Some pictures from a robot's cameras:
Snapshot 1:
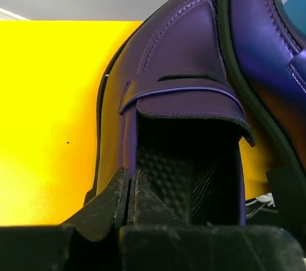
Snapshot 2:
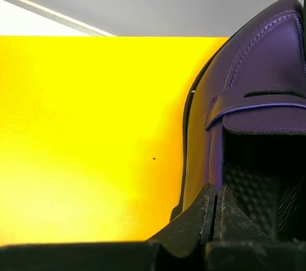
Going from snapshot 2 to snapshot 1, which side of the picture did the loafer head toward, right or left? left
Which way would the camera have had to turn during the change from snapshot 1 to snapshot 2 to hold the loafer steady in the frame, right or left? right
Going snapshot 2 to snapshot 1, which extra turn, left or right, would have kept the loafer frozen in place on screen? left
